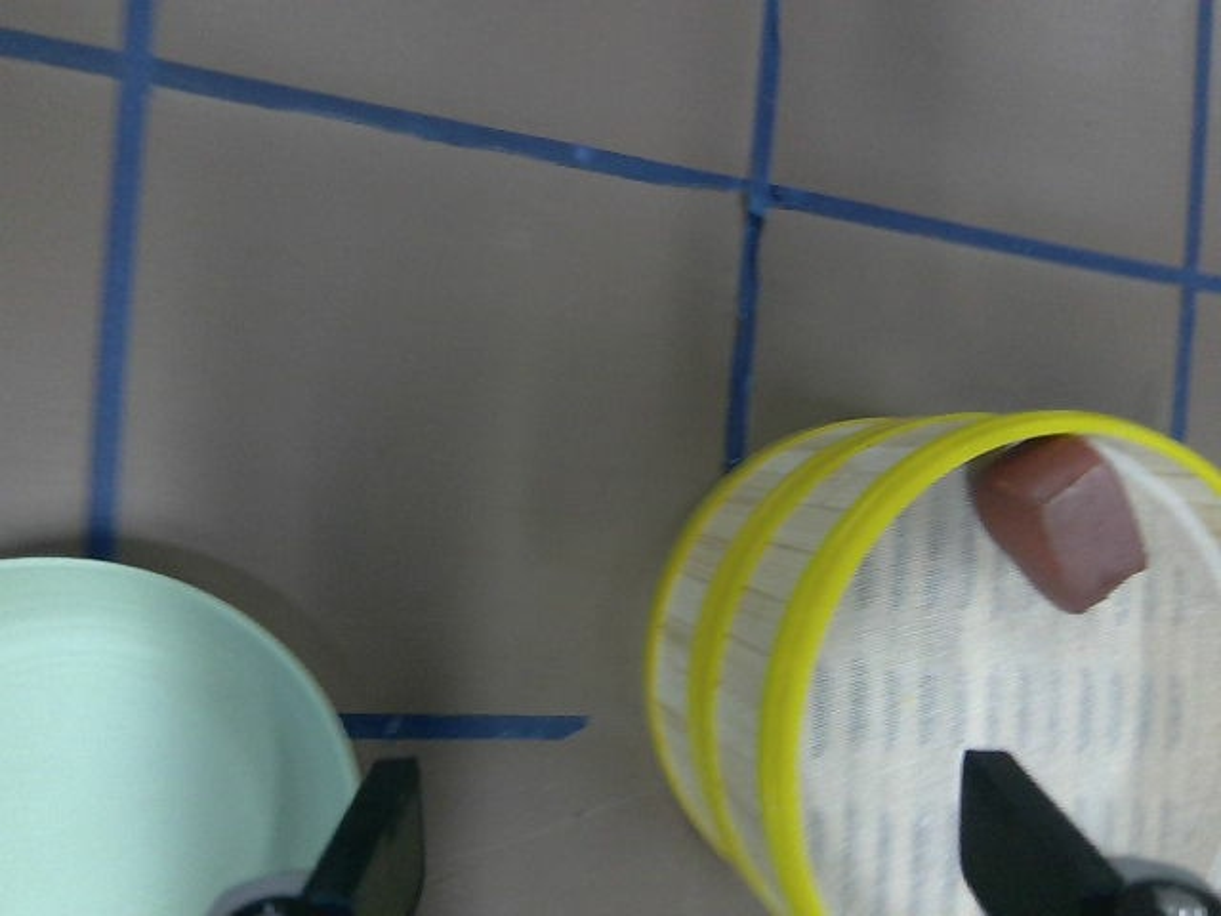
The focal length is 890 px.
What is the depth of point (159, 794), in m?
0.324
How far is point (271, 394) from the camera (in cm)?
33.5
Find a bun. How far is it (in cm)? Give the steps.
Position in the image: (1059, 521)
Edge pixels: (1010, 556), (1115, 476)
Span in pixels = √((1115 - 1010)² + (556 - 476)²) = 132 px
Physical span ≈ 4.7 cm
Depth = focal length × physical span / span in pixels = 890 × 4.7 / 132 = 31.7 cm
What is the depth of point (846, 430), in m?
0.363
